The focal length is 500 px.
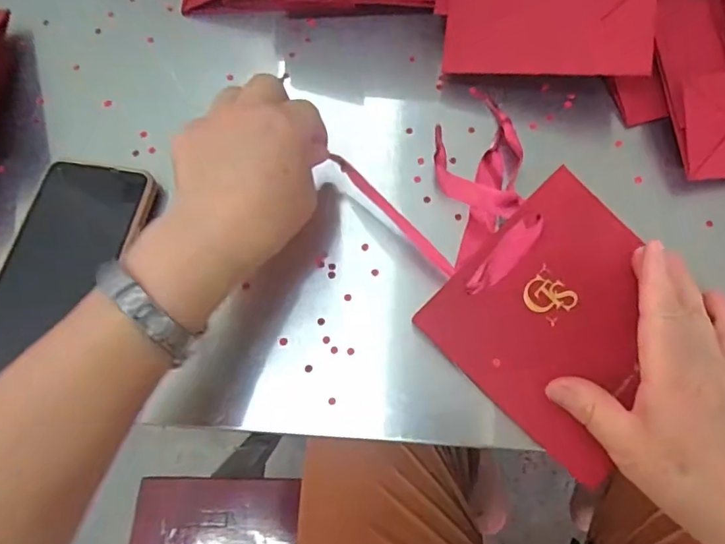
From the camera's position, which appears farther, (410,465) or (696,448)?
(410,465)

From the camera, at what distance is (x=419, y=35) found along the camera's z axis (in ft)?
1.298

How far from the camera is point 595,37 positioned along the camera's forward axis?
1.064 ft

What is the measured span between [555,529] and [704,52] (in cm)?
92.7

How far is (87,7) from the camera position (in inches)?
17.02

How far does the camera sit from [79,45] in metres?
0.419

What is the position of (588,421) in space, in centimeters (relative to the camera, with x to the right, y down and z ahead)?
(12.7, 8.3, 27.3)

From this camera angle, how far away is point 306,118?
12.00 inches

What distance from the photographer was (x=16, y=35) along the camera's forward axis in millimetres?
418

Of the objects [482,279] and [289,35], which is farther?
[289,35]

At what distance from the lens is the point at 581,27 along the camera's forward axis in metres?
0.329

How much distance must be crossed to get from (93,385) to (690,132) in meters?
0.377

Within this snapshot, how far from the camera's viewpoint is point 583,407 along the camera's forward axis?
0.275 meters

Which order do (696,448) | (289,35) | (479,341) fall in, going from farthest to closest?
(289,35)
(479,341)
(696,448)

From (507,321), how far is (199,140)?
0.677 ft

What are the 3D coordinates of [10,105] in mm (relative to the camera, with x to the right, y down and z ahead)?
(-263, -126, 403)

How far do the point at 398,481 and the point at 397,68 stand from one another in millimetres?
344

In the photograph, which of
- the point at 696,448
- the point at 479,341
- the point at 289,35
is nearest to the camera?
the point at 696,448

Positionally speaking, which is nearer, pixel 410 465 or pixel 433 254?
pixel 433 254

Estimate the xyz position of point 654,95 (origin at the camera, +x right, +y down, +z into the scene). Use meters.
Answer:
(0.205, -0.123, 0.334)

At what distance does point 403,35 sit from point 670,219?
0.253 meters

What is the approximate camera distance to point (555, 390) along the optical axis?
283mm

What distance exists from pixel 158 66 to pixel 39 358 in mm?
268
